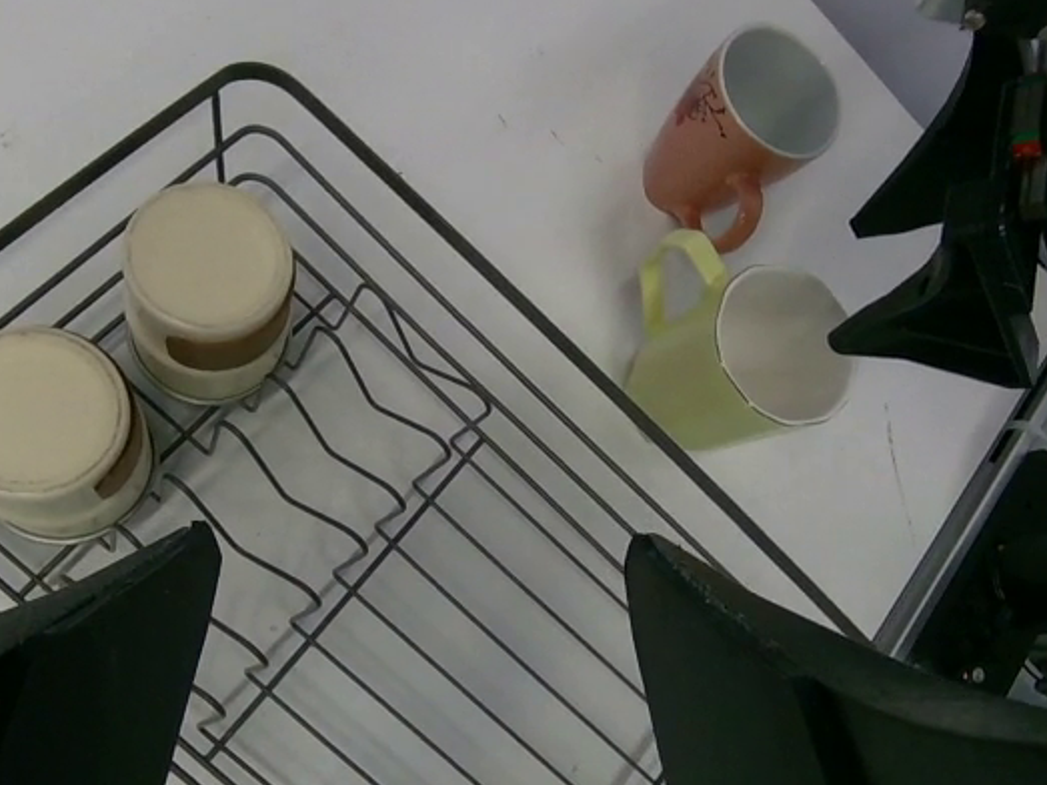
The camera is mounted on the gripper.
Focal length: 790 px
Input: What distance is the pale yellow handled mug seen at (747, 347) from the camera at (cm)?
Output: Approx. 42.6 cm.
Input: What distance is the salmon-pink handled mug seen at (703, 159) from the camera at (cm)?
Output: Approx. 44.4 cm.
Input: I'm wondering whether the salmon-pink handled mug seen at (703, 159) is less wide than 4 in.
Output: Yes.
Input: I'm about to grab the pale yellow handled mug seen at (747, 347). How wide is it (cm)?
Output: Approx. 10.5 cm.
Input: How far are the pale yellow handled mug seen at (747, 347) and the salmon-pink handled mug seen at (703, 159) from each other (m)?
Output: Approx. 0.113 m.
